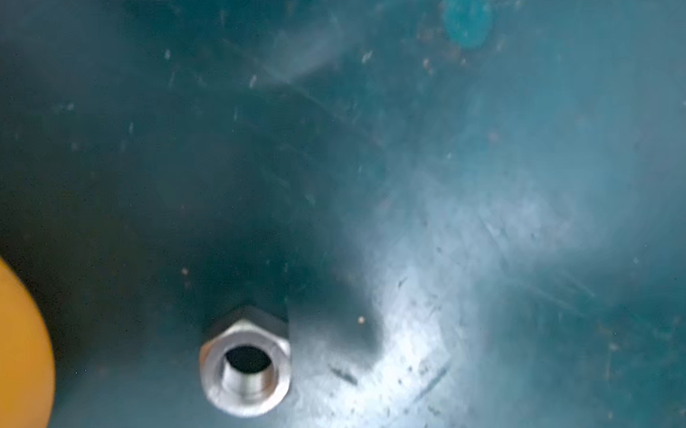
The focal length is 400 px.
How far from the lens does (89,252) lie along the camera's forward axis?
9.6 cm

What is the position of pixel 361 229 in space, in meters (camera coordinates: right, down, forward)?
(0.004, 0.004, 0.107)

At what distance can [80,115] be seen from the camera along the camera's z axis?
8.9 centimetres

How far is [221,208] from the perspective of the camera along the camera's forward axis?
0.10 m

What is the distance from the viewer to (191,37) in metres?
0.09

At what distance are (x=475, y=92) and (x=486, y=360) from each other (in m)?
0.07

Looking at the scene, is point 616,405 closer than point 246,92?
No

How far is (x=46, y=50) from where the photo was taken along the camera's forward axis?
0.09 meters

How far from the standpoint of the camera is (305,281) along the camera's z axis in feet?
0.35

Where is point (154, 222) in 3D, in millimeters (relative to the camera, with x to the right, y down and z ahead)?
(-49, 2, 97)

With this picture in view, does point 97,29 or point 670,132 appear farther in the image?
point 670,132

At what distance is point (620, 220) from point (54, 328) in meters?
0.15

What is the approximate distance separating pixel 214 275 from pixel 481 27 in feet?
0.29

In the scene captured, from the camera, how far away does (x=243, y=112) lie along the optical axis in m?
0.10

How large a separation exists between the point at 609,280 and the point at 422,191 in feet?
0.19

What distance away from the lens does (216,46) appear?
0.09 meters

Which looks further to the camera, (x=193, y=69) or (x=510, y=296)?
(x=510, y=296)

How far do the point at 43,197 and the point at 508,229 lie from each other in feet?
0.40

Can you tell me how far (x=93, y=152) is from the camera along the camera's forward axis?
0.09 meters

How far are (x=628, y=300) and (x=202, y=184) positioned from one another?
0.397ft

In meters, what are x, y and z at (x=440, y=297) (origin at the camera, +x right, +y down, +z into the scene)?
(0.026, 0.022, 0.115)
